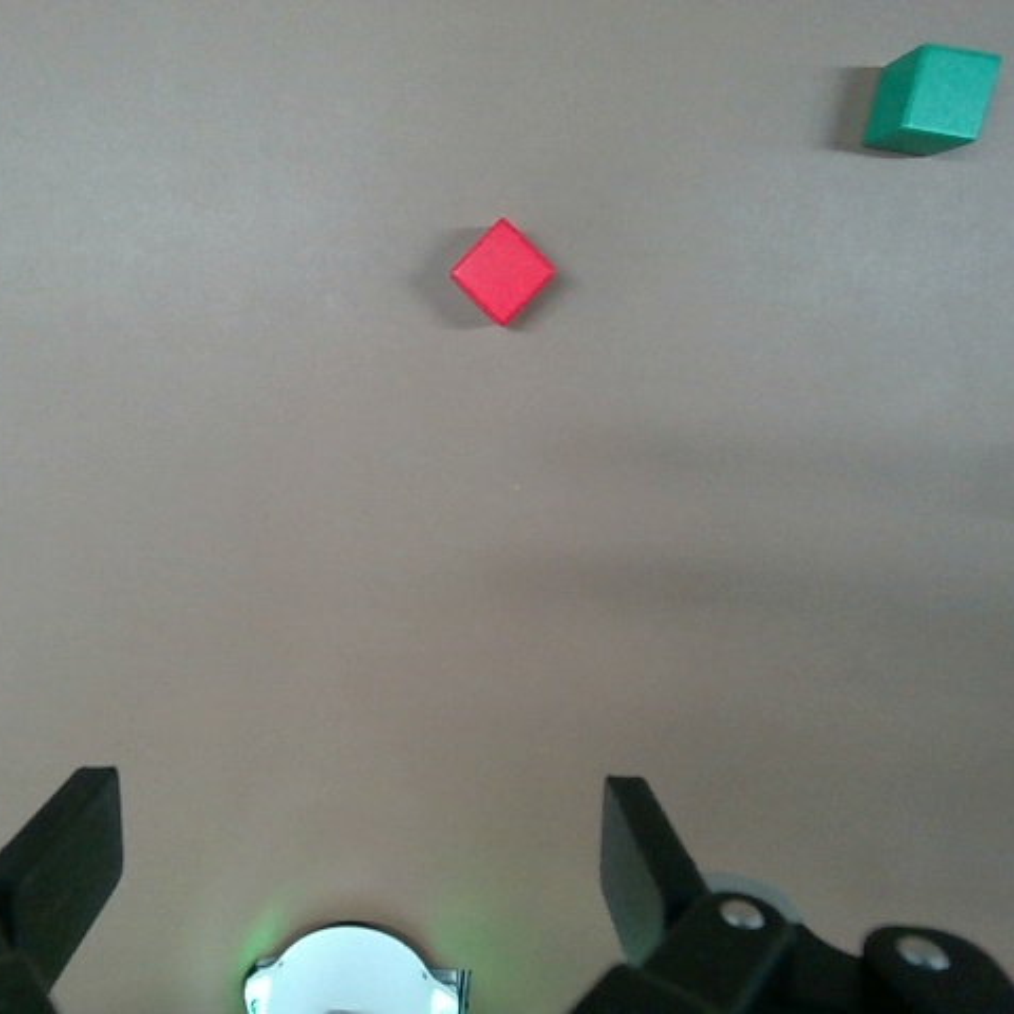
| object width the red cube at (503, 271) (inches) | 2.1 |
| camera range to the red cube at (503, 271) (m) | 0.530 |
